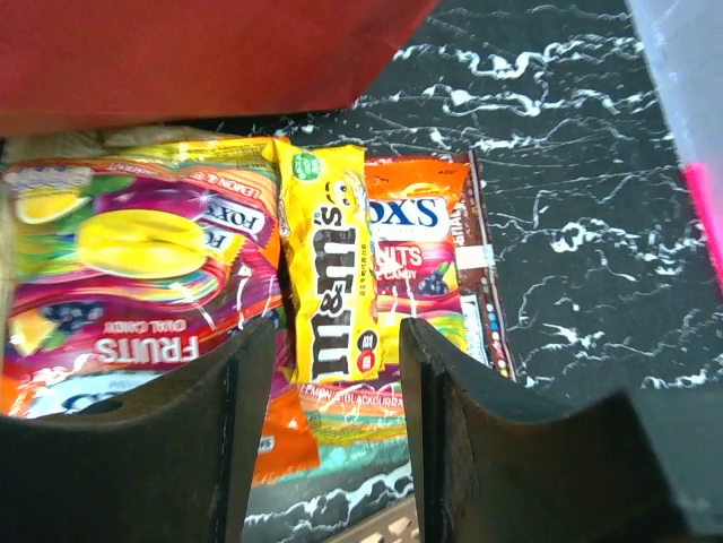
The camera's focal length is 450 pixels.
(1) Which of these is closer to the viewer: the purple-yellow packet seen at (x=130, y=284) or the spot at pixel (x=359, y=507)?
Solution: The purple-yellow packet seen at (x=130, y=284)
(2) For the yellow packet seen at (x=330, y=284) and the spot at pixel (x=121, y=41), how much farther from the camera is the first?
Solution: 0.061m
(3) what is distance between the yellow packet seen at (x=330, y=284) and the spot at pixel (x=358, y=40)
Solution: 0.136m
(4) Is the spot at pixel (x=447, y=302) more distant from the camera than 0.1m?
Solution: Yes
(5) Range to the spot at pixel (x=358, y=40)?
Solution: 0.240m
(6) Find the distance between the spot at pixel (x=353, y=175) and the camera.
Solution: 0.225m
(7) Camera-to-spot at pixel (x=101, y=336) range?
Solution: 0.188m
